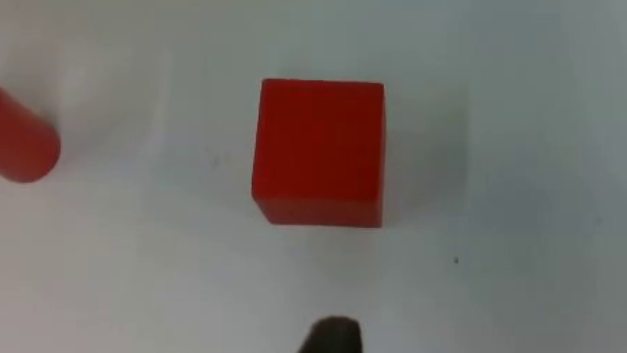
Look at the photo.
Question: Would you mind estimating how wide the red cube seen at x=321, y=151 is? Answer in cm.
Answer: 4.9

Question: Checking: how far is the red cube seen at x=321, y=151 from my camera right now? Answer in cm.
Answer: 32.2

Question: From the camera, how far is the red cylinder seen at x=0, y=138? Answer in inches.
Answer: 12.9

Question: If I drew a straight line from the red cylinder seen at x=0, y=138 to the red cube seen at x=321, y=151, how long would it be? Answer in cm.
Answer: 12.1

